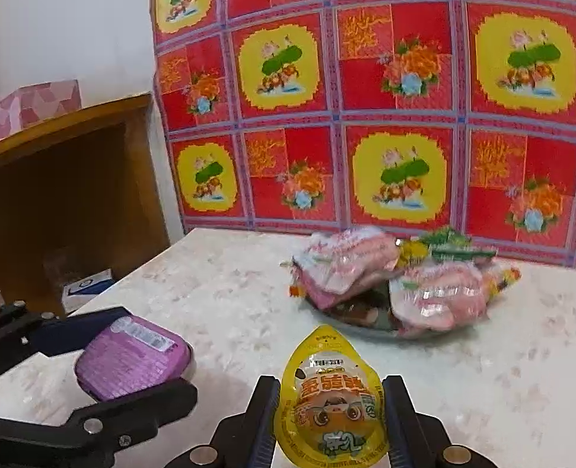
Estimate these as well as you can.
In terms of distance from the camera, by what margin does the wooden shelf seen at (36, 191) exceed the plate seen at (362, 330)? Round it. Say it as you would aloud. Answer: Forty-three centimetres.
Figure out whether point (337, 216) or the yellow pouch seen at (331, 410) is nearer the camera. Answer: The yellow pouch seen at (331, 410).
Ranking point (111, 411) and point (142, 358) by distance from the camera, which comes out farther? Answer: Point (142, 358).
